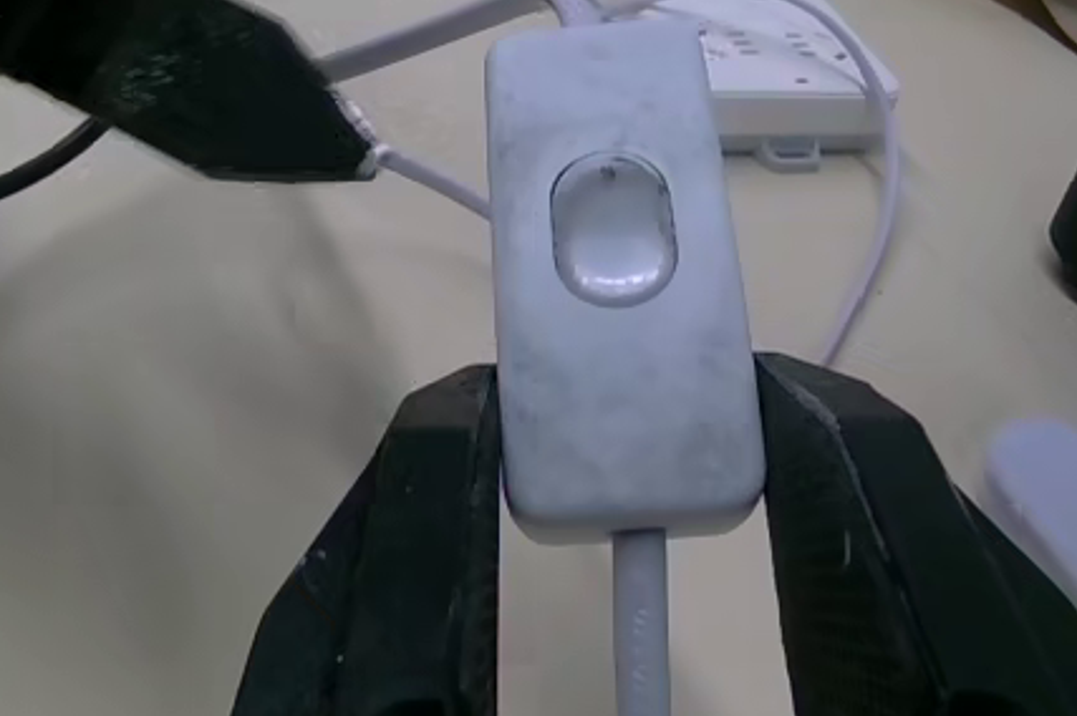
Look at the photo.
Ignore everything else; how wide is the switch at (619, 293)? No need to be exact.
About 2 centimetres, judging by the image.
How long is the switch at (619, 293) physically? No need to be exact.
It measures roughly 5 centimetres.
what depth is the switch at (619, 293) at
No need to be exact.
Maybe 9 centimetres.
